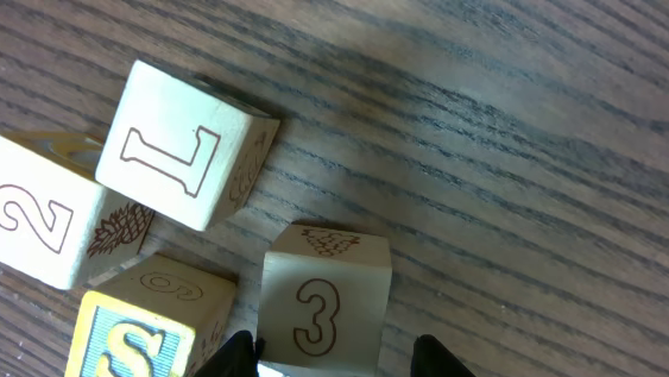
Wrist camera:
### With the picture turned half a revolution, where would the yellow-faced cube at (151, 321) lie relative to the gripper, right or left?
right

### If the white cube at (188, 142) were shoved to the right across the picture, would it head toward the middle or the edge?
the middle

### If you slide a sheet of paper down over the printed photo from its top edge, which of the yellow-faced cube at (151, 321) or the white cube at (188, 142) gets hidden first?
the white cube

